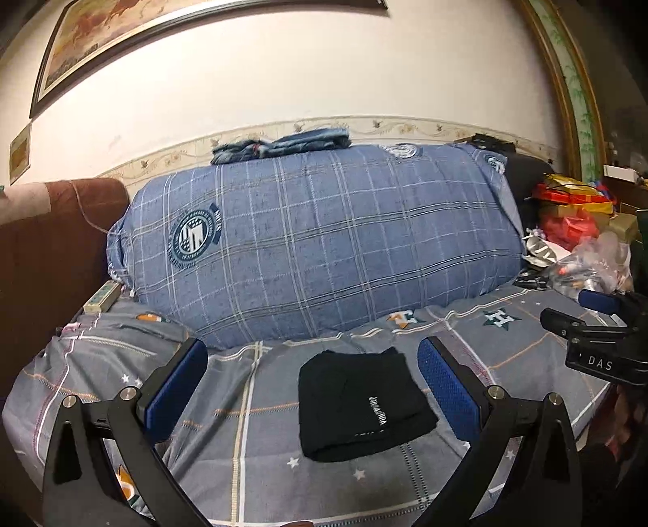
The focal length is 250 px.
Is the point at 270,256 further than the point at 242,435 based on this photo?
Yes

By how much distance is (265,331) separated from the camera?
574 millimetres

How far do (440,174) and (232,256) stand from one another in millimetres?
623

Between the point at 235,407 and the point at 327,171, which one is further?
the point at 327,171

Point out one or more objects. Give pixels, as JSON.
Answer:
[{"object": "bed", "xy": [527, 361]}]

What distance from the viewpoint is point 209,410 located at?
0.36 m

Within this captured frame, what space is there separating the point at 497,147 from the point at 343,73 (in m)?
0.69

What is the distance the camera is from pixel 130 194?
2.454 ft

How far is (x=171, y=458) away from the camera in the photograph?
0.790 feet

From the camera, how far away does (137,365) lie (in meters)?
0.36

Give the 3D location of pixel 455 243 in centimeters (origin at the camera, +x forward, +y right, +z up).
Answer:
(61.6, 40.3, 6.2)

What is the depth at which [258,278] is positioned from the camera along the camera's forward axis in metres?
0.57

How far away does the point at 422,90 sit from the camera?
0.79m

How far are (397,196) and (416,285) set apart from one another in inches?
9.40

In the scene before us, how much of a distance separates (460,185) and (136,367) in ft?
3.07

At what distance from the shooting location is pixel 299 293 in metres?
0.58

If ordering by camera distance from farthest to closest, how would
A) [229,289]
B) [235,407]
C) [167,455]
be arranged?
[229,289], [235,407], [167,455]

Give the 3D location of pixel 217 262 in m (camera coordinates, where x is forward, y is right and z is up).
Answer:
(0.561, -0.222, 0.008)
